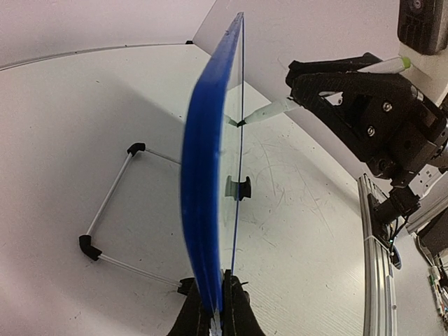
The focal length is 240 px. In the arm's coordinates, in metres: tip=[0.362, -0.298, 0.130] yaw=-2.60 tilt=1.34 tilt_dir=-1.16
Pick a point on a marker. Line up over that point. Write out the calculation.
Marker: pixel (269, 111)
Where the gripper would land: (145, 324)
Gap right in the image ≈ 0.017 m
Gap up in the image ≈ 0.103 m
Image right, in the arm's axes = (cos(yaw), sin(yaw)) = (cos(-2.60), sin(-2.60)) = (-0.857, -0.516)
Image up, in the arm's axes = (-sin(yaw), cos(yaw)) = (0.516, -0.857)
Move = gap right × image right + gap up × image up = 0.017 × (-0.857, -0.516) + 0.103 × (0.516, -0.857) = (0.039, -0.097) m
Target = tip + move = (0.362, -0.298) + (0.039, -0.097) = (0.401, -0.395) m
Distance to move = √(0.039² + (-0.097)²) = 0.105 m
Lined up before moving (within 0.02 m)? 0.105 ≥ 0.02, so no
